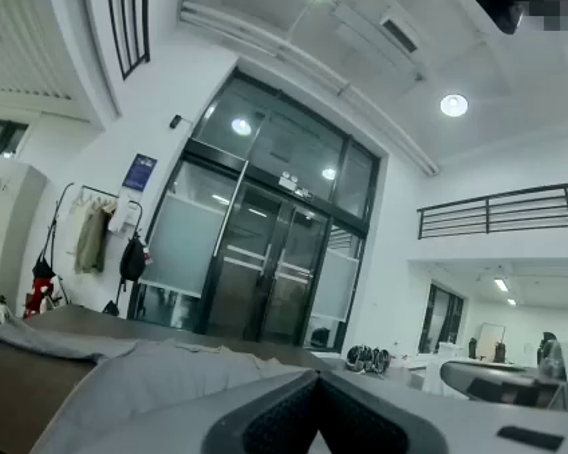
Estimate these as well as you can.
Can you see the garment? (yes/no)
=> yes
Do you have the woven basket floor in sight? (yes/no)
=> no
